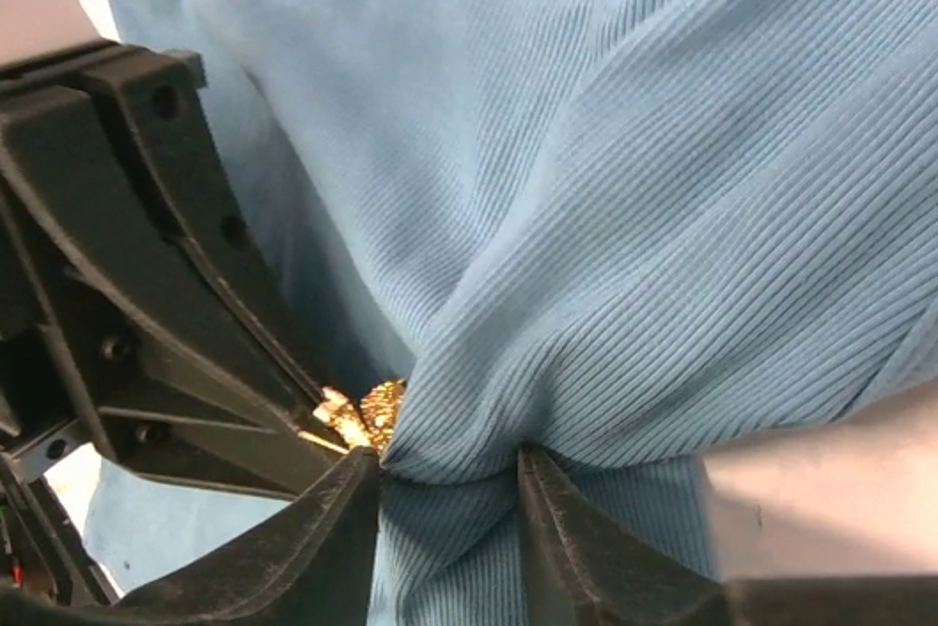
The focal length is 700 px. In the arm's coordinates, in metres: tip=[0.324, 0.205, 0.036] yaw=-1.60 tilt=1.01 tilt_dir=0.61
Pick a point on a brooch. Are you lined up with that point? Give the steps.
Brooch: pixel (367, 415)
Where the gripper would land if lowered vertically: (446, 462)
Error right in the picture ≈ -0.027 m
Error up in the picture ≈ 0.007 m
Picture right, in the arm's axes = (cos(yaw), sin(yaw)) = (cos(-1.60), sin(-1.60)) = (-0.029, -1.000)
Picture up, in the arm's axes = (-sin(yaw), cos(yaw)) = (1.000, -0.029)
Move = error right * picture right + error up * picture up = -0.027 * (-0.029, -1.000) + 0.007 * (1.000, -0.029) = (0.008, 0.027) m
Target = tip + move = (0.324, 0.205) + (0.008, 0.027) = (0.332, 0.232) m
Distance to move = sqrt(0.008^2 + 0.027^2) = 0.028 m
Lined up (within 0.02 m)? 0.028 >= 0.02, so no
